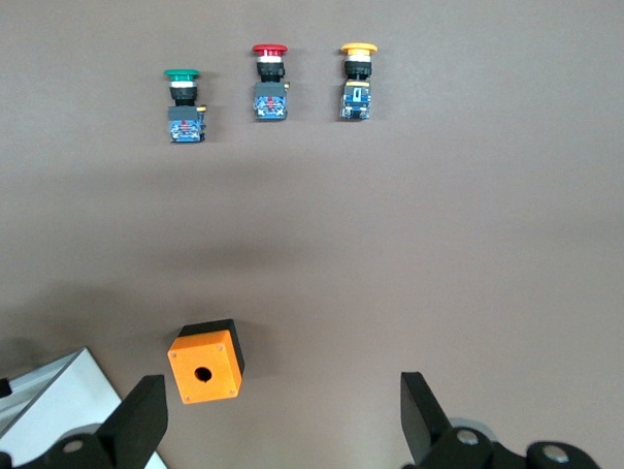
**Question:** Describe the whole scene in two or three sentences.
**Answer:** A plain grey-beige surface holds three push-button switches near the top, with green, red and yellow caps. Below them sits an orange box with a black side and a dark round hole in its face. Black gripper parts reach in from the bottom, and a white angular object is at the lower left.

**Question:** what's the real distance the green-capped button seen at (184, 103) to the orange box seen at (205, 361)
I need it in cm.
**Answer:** Around 30.2 centimeters.

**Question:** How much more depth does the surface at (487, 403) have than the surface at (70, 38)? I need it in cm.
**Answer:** About 13.8 centimeters.

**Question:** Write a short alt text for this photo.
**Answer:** Three push buttons with coloured caps and an orange and black box lie on a plain grey-beige surface, with dark gripper fingers at the bottom edge.

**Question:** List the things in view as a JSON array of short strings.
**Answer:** ["green-capped push button", "red-capped push button", "yellow-capped push button", "orange and black box", "white angular object", "black gripper fingers", "grey-beige surface"]

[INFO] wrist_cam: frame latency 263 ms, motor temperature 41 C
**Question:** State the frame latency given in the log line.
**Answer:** The frame latency is 263 ms.

